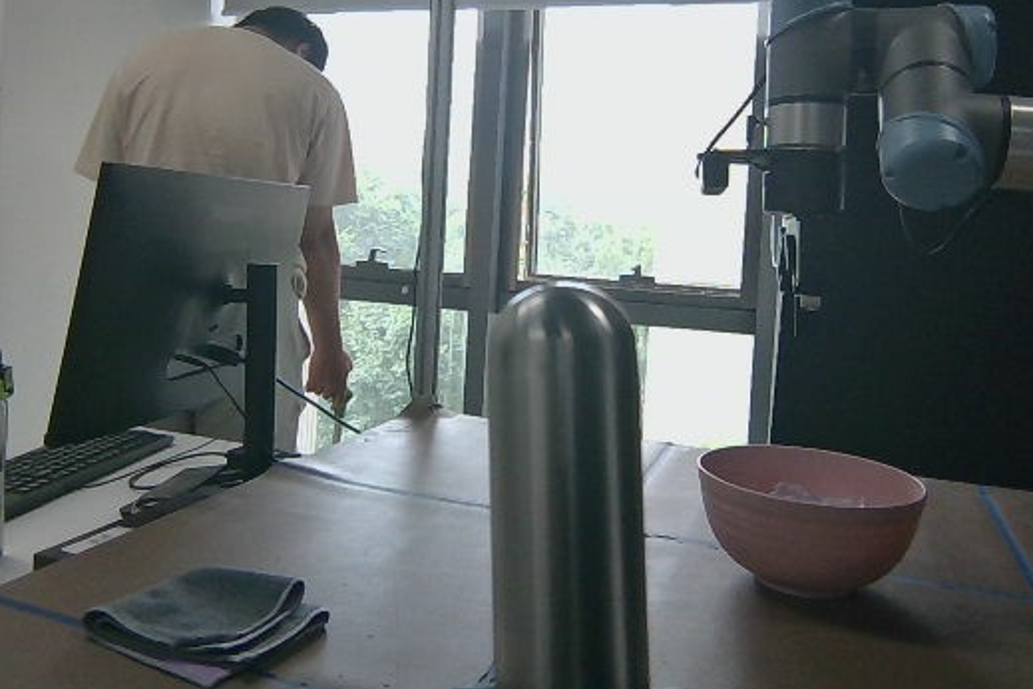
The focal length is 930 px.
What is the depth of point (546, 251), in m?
2.90
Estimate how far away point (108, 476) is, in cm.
136.3
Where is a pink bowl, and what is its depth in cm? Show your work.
Location: (819, 520)
Endpoints: (705, 509), (912, 535)
Size in pixels = √((912 - 705)² + (535 - 509)²) = 209 px
Physical size ≈ 16.7 cm
Depth = focal length · physical size / size in pixels = 930 · 16.7 / 209 = 74.3 cm
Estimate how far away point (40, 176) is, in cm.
228.0
